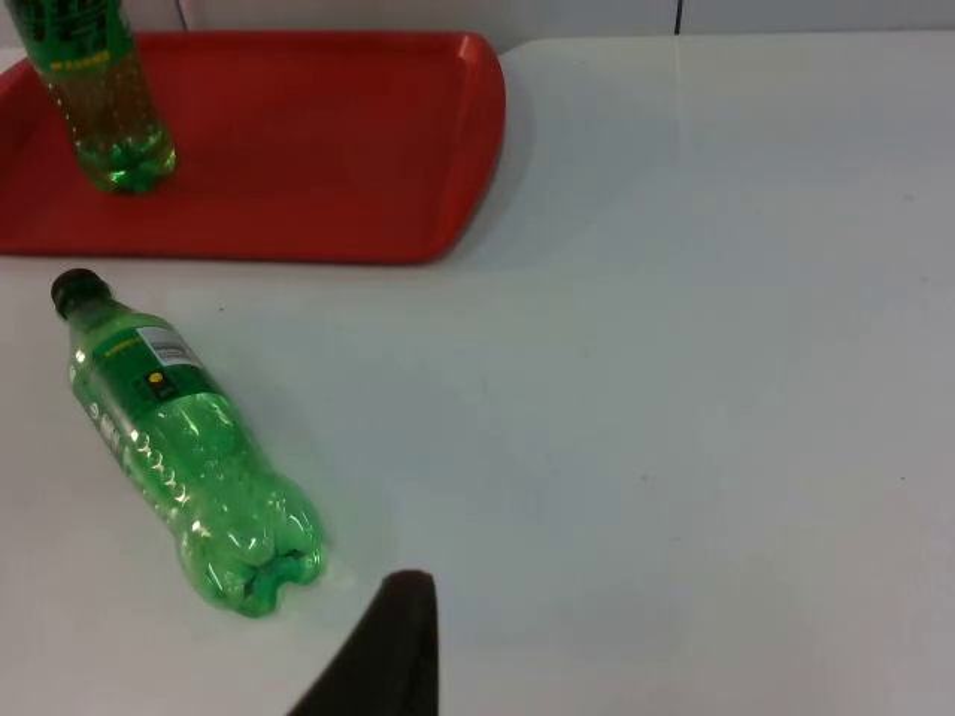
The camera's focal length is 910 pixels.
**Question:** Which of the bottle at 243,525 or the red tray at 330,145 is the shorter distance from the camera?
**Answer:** The bottle is nearer the lens.

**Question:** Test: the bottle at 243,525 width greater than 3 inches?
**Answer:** no

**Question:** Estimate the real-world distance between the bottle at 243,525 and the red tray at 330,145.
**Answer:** About 0.342 meters.

